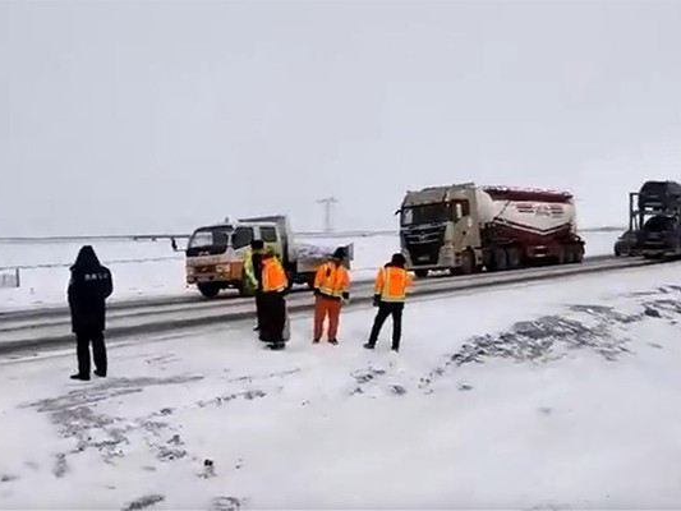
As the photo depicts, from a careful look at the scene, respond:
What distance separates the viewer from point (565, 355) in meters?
15.5

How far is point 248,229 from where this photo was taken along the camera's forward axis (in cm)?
2526

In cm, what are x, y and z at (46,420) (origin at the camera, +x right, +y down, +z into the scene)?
(-314, 177, 951)

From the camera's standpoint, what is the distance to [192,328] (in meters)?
16.9

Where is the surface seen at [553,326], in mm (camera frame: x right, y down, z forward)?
(4188, 1392, 17368)

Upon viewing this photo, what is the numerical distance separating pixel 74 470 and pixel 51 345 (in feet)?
23.0

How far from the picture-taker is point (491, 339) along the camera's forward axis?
51.1 ft

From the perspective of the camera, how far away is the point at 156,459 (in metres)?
8.92

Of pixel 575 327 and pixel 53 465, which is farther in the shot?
pixel 575 327

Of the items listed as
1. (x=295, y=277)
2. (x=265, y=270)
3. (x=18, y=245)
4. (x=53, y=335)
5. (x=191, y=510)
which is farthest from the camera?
(x=18, y=245)

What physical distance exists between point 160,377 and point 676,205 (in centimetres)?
3330

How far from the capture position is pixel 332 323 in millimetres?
14455

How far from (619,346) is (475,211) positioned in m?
16.5

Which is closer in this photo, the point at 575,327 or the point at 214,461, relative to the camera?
the point at 214,461

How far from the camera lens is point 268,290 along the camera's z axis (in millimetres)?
13761

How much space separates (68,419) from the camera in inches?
378

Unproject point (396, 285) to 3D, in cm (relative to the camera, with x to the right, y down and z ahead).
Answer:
(89, 48, 1406)

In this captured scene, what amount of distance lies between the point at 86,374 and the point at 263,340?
11.4 feet

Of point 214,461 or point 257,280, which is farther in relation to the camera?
point 257,280

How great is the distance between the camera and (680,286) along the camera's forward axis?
85.4 feet

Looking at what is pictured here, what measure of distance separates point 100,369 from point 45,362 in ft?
5.75

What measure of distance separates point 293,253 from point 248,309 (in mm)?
6364

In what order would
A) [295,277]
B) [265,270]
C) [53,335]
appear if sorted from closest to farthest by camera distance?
1. [265,270]
2. [53,335]
3. [295,277]
